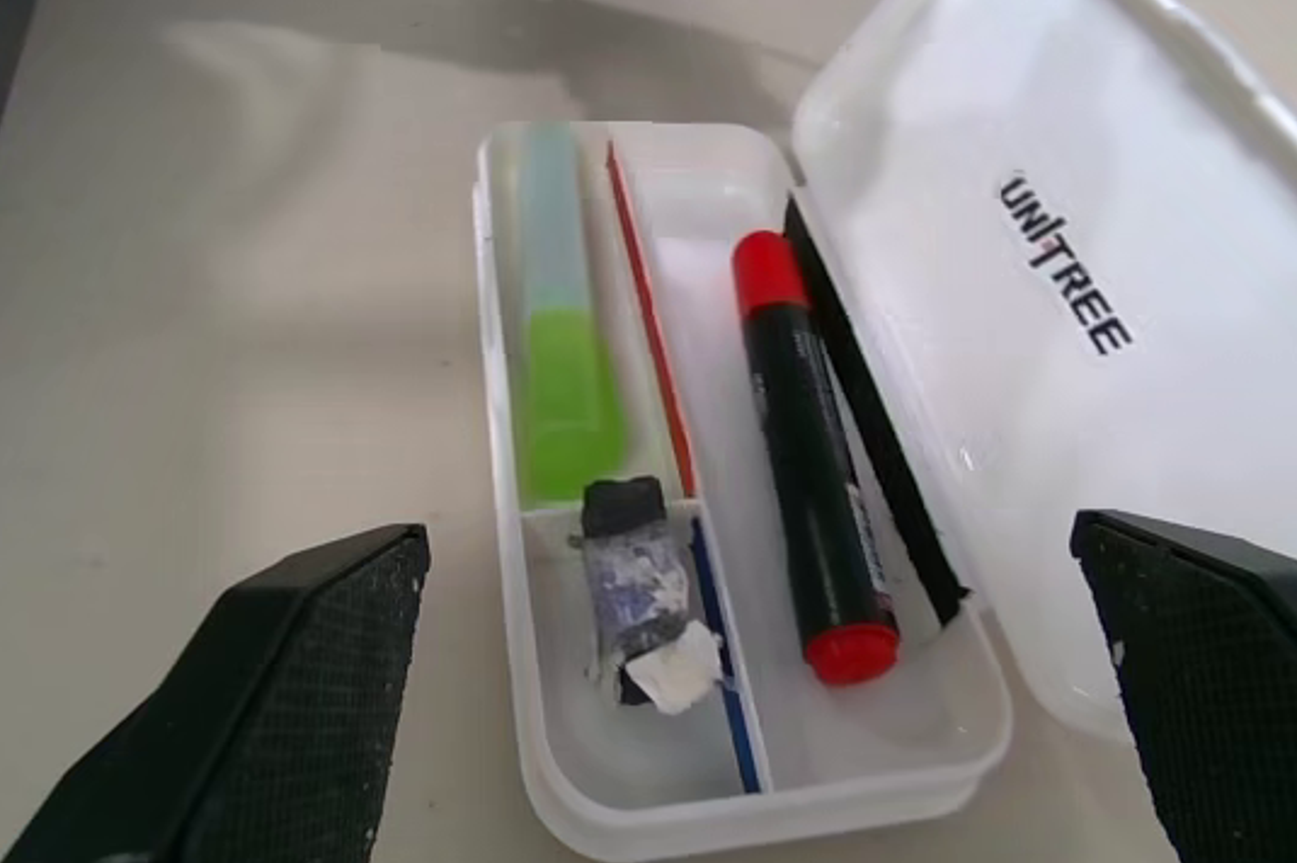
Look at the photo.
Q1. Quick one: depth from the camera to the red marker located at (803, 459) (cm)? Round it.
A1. 19 centimetres

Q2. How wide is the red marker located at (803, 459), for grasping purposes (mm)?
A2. 16 millimetres

